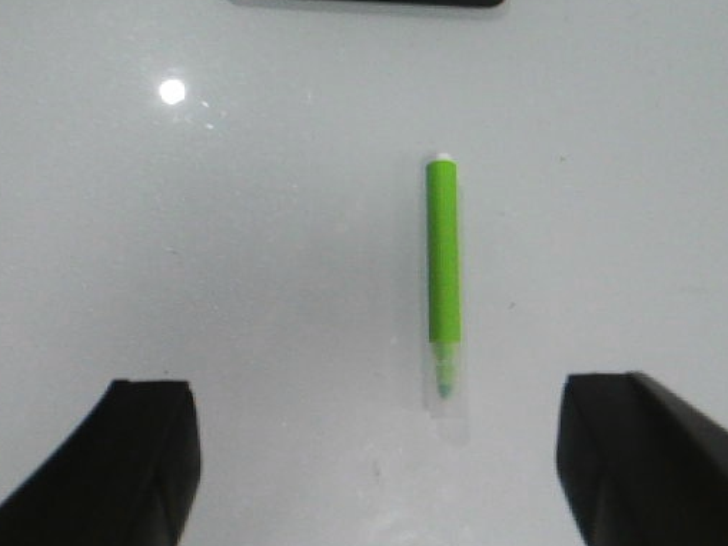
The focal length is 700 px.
deeper object, the surface at (332,139) vs the surface at (67,519) = The surface at (332,139).
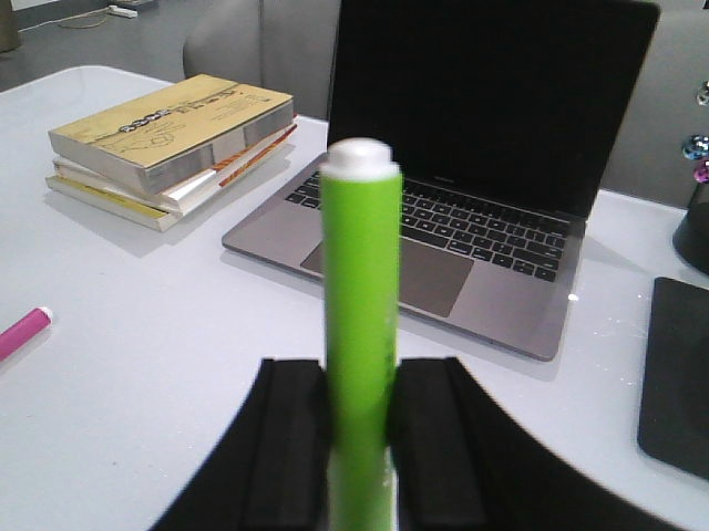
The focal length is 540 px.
deeper object, the surface at (545,163) vs the surface at (260,322) = The surface at (545,163).
